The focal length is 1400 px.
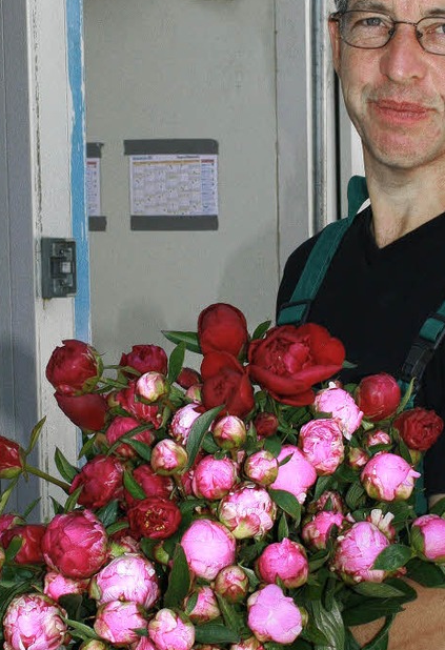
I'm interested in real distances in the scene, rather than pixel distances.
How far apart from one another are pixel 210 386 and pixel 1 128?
9.16 ft

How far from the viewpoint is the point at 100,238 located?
6495 mm

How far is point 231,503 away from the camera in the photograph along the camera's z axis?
129cm

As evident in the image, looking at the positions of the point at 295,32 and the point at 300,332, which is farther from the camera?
the point at 295,32

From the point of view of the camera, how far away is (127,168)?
6391 mm

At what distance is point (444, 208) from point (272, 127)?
14.3 feet

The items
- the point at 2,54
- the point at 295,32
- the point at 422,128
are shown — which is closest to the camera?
the point at 422,128

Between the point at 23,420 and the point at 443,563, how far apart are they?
274 centimetres

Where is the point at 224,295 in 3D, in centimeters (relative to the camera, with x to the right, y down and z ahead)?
(1, -14, 636)

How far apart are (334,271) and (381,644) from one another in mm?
680

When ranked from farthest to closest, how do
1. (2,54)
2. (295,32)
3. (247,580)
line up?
(295,32)
(2,54)
(247,580)

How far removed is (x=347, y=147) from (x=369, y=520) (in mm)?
5144

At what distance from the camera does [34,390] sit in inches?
157

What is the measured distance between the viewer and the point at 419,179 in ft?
6.13

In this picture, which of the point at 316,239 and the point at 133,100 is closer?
the point at 316,239

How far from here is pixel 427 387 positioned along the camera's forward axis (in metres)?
1.67

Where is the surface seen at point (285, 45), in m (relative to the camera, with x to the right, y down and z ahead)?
(0.28, -1.22, 6.14)

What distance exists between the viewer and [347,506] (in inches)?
56.1

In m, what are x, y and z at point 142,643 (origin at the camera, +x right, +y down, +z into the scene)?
(-0.07, 0.29, 1.26)

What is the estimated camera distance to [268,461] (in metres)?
1.32

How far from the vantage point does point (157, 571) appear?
1369 mm

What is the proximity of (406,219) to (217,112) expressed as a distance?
445 centimetres

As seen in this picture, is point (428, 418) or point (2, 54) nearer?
point (428, 418)
